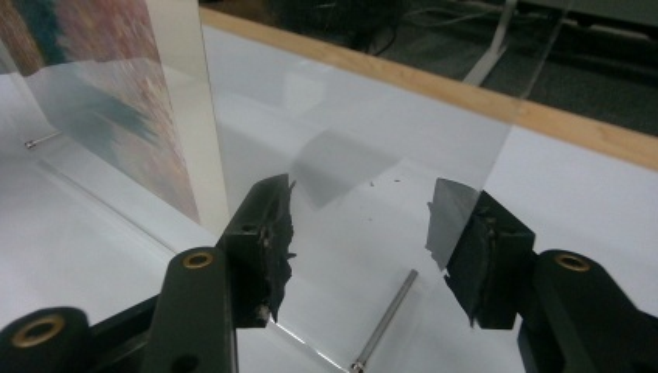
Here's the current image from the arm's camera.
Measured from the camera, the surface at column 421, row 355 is 183 mm away.
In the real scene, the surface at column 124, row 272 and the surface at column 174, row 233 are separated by 38 mm, point to point.
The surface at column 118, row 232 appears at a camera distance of 240 mm.
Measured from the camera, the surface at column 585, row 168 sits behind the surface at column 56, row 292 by 52 mm.
